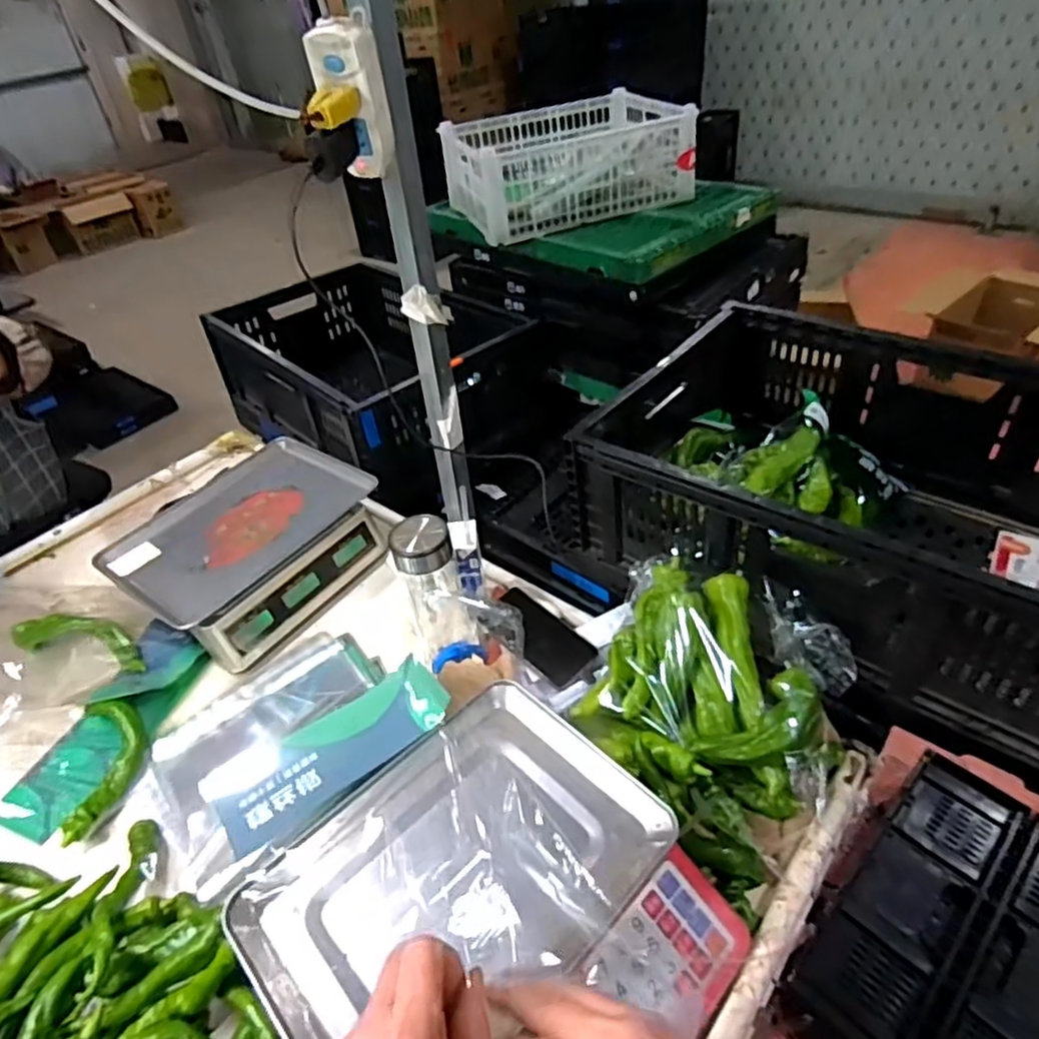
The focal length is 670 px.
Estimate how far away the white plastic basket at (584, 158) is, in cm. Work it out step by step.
Opposite edges: (448, 189), (696, 142)
True size parallel to the image plane ≈ 47.8 cm
Size in pixels = √((696 - 448)² + (189 - 142)²) = 252 px
Distance = focal length · true size / size in pixels = 670 · 47.8 / 252 = 127.1 cm
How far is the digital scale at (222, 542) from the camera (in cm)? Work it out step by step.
Opposite edges: (157, 618), (372, 475)
True size parallel to the image plane ≈ 37.4 cm
Size in pixels = √((372 - 157)² + (618 - 475)²) = 258 px
Distance = focal length · true size / size in pixels = 670 · 37.4 / 258 = 97.1 cm
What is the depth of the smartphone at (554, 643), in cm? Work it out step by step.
Opposite edges: (502, 594), (587, 673)
True size parallel to the image plane ≈ 13.8 cm
Size in pixels = √((587 - 502)² + (673 - 594)²) = 116 px
Distance = focal length · true size / size in pixels = 670 · 13.8 / 116 = 79.7 cm
